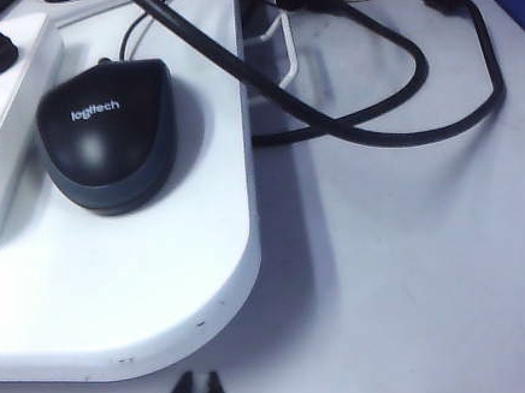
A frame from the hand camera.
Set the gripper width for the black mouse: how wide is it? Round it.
~5 cm

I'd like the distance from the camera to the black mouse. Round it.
~22 cm

